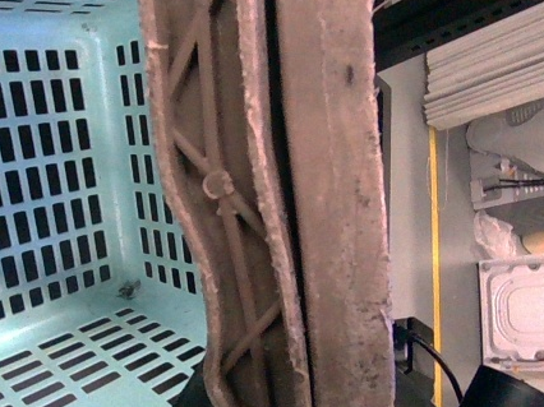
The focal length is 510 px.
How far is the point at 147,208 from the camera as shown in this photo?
35.5 centimetres

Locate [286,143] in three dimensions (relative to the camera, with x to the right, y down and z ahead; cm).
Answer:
(0.2, -0.8, 7.3)

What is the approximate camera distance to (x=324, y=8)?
6.9 cm

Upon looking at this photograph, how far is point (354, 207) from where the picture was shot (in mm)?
70

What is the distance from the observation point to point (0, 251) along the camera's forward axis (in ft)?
1.011

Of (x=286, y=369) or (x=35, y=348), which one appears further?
(x=35, y=348)

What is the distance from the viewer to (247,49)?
68 mm

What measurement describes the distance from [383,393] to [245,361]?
21mm

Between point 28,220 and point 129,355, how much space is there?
0.358ft

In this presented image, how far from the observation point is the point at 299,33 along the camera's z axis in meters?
0.069

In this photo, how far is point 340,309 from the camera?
0.070 m

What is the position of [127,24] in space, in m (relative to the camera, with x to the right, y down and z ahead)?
(-0.092, -0.113, 0.326)

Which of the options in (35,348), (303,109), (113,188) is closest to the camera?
(303,109)

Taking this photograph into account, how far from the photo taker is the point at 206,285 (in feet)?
0.248

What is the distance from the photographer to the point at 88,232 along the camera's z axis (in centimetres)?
35.2

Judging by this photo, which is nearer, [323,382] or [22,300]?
[323,382]

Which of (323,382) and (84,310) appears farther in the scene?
(84,310)

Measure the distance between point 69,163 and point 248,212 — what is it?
0.971 ft

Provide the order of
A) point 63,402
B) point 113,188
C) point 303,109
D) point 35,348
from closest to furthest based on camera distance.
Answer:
point 303,109
point 63,402
point 35,348
point 113,188

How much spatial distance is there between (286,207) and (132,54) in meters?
0.291

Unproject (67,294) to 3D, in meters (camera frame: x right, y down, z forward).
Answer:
(-0.143, 0.063, 0.343)

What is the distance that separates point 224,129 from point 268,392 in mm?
40
